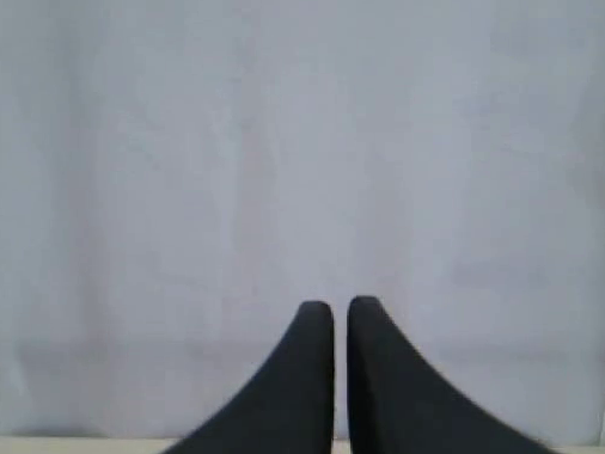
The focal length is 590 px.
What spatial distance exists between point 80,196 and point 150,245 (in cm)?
9.5

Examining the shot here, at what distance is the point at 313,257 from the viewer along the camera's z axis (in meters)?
0.683

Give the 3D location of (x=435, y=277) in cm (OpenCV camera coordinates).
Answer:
(15.4, 5.9, 68.1)

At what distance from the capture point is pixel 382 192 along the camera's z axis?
66.5cm

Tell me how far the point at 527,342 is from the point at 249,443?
687 millimetres

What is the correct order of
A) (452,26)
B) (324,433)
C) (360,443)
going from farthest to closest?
(452,26) > (360,443) > (324,433)

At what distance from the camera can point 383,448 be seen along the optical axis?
0.221 ft

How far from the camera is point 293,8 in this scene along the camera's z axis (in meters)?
0.632

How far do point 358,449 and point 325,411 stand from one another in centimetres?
2.6

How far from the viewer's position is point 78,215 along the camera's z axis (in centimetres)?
68.6

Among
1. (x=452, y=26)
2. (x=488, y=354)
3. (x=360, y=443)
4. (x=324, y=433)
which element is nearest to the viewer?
(x=324, y=433)

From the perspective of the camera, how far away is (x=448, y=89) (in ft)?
2.103

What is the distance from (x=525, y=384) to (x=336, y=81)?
0.416 metres

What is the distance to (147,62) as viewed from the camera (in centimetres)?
65.0

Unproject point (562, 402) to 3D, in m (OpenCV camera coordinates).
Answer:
(0.307, 0.206, 0.702)

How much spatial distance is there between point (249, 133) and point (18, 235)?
29.3 cm

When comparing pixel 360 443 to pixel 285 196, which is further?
pixel 285 196

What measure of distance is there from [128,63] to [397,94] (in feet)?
0.979

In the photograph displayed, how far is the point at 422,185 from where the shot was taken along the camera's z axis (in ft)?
2.171

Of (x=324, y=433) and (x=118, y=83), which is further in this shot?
(x=118, y=83)

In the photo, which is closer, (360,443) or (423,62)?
(360,443)

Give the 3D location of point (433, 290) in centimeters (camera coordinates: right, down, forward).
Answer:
(15.2, 7.4, 68.4)

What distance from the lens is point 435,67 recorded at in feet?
2.091
